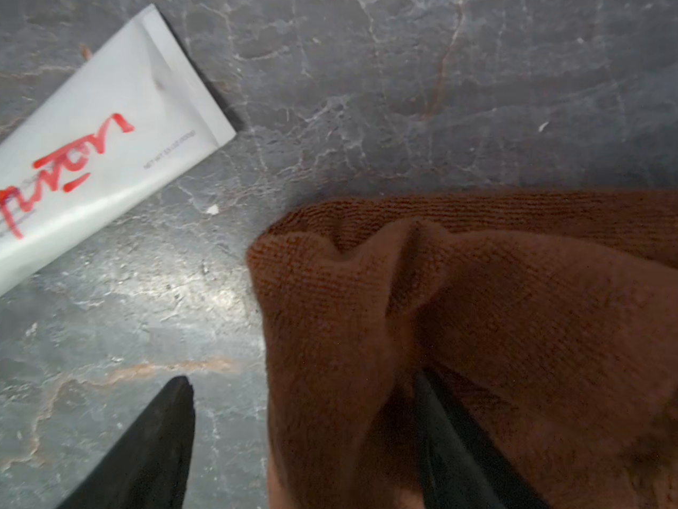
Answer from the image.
[request] Operator question: how far should I jog the arm left/right and up/down to center on the tube seen at x=132, y=122, in inches? Just the number. Count right and up as positive.
[reply] -2, 2
[request] Left or right of the claw is the brown terry cloth seen at x=603, y=316?
[reply] right
[request] 4 inches forward along the gripper axis — would that still leave it short of the tube seen at x=132, y=122?
[reply] no
